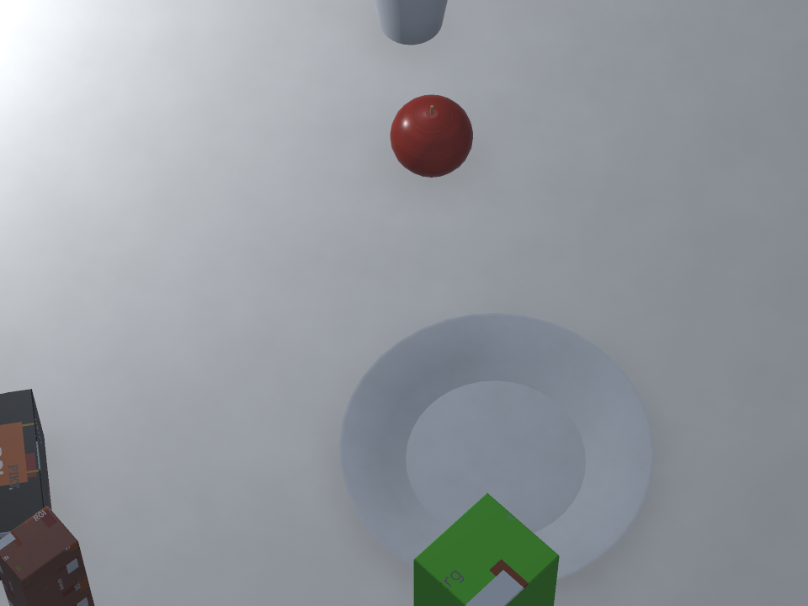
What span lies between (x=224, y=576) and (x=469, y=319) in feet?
0.971

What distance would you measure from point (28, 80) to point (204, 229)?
0.228 metres

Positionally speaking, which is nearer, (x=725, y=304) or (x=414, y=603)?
(x=414, y=603)

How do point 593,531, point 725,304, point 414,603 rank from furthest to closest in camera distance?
point 725,304 > point 593,531 > point 414,603

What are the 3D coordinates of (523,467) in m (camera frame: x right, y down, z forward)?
(0.096, 0.132, 2.011)

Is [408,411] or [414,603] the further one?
[408,411]

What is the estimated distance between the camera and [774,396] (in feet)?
6.724

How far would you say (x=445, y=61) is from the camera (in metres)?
2.232

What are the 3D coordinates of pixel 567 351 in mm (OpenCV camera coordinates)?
(134, 40, 2052)

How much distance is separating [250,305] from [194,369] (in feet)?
0.249

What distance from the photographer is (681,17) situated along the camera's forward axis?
88.88 inches

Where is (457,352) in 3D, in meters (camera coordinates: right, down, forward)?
(0.044, 0.040, 2.057)

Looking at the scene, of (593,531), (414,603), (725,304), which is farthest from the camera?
(725,304)

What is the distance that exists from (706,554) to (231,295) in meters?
0.453

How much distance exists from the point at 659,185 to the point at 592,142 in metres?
0.072

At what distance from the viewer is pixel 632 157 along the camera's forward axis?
2.176m

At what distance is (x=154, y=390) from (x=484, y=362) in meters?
0.272

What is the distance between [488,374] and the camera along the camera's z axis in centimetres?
205.5

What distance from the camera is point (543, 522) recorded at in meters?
1.985

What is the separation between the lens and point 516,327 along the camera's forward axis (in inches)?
81.15

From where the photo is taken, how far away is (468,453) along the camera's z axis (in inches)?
79.45

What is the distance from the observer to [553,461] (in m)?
2.014
